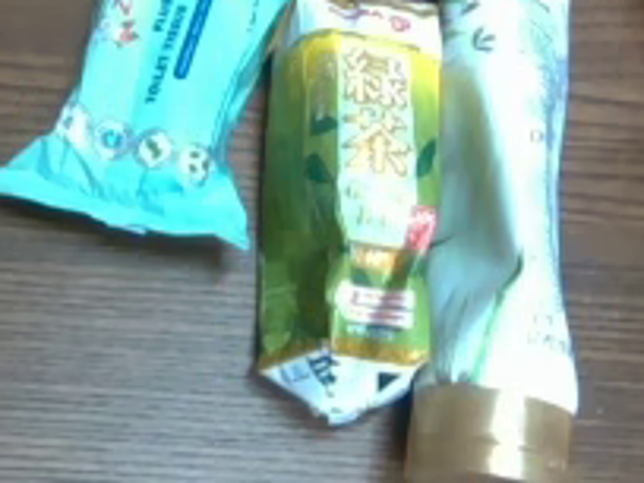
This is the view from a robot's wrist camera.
**Question:** Give the depth of the spot at pixel (355, 298) relative to the camera.
**Answer:** I'd say 32.3 cm.

**Question:** Give me the depth of the spot at pixel (610, 61).
**Answer:** Around 42.4 cm.

**Question:** How far does the camera sit from the spot at pixel (156, 115)?
**Answer:** About 34.3 cm from the camera.

**Question:** If you measured straight from the spot at pixel (610, 61) to the spot at pixel (471, 238) with a ruler, what would you get?
**Answer:** Roughly 12.4 cm.

**Question:** how far is it the spot at pixel (131, 112) to the spot at pixel (4, 471)
**Answer:** It comes to 12.5 cm.

**Question:** I'd like the distance from the camera to the spot at pixel (471, 238).
**Answer:** 34.3 cm or so.

**Question:** Report the depth value at the spot at pixel (266, 453).
**Answer:** Its depth is about 34.5 cm.

